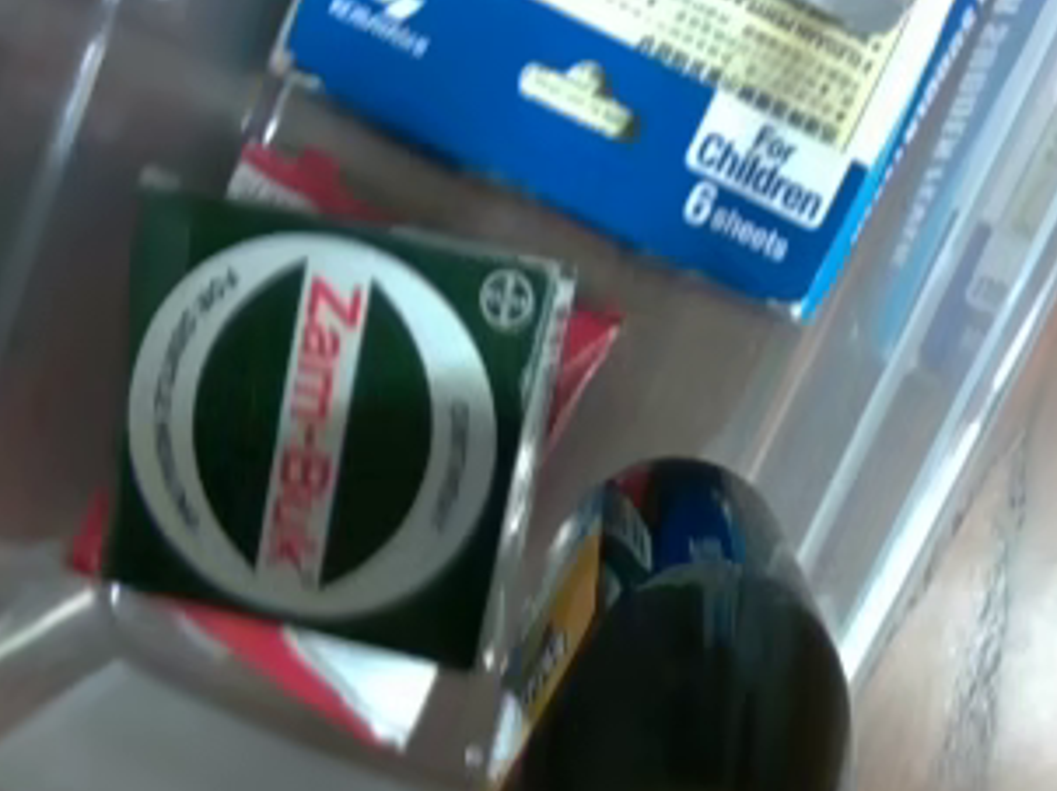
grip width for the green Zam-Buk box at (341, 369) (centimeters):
5.9
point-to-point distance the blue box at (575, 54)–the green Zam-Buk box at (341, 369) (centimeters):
6.9
